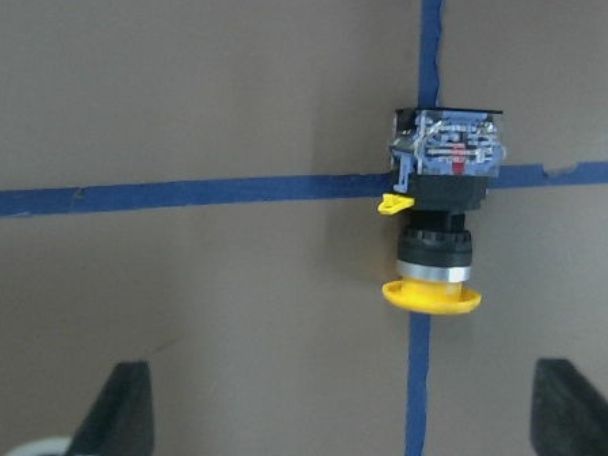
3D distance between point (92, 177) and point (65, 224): 21 mm
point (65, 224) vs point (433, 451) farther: Point (433, 451)
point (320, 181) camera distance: 256 mm
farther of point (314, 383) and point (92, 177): Point (314, 383)
